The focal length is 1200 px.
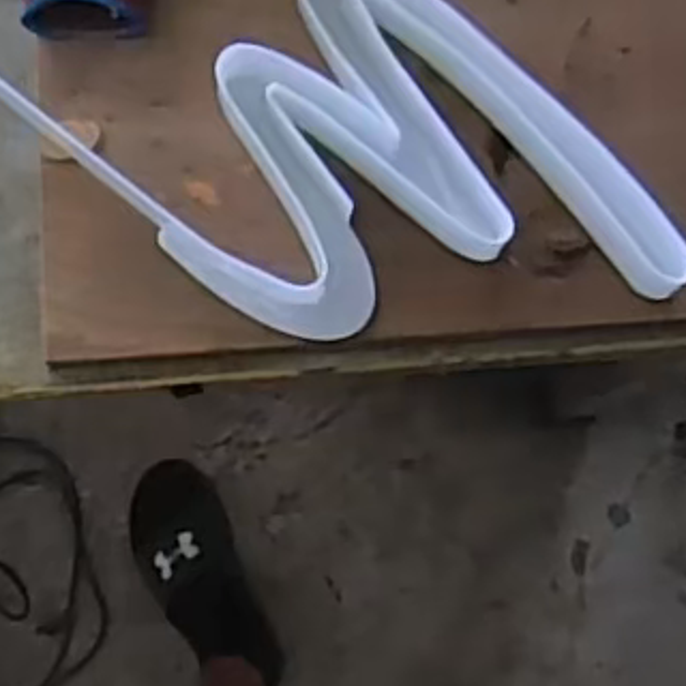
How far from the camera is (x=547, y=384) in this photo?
1438 mm

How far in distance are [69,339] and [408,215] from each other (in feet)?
0.677

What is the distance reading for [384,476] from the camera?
4.664 ft

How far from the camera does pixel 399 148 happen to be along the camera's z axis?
26.49 inches

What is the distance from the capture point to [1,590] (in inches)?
53.45

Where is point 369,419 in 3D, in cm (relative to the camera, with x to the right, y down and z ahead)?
(3.0, 9.0, 142.7)

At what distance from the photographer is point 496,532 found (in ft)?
4.683

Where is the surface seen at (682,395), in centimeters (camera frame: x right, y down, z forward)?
(39.2, 6.0, 141.6)

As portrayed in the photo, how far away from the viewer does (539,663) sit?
4.608ft

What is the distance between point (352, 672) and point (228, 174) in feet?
2.737

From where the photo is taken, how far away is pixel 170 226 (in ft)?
2.208

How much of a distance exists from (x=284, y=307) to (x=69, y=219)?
132 millimetres

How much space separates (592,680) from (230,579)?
1.417 ft

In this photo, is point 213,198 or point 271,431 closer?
point 213,198

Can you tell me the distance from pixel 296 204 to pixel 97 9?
0.539 feet

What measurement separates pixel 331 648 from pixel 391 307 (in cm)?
78.3

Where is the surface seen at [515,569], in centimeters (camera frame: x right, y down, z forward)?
(20.0, 26.4, 142.4)

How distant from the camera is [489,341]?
0.701 m

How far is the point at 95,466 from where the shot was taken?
1.398m
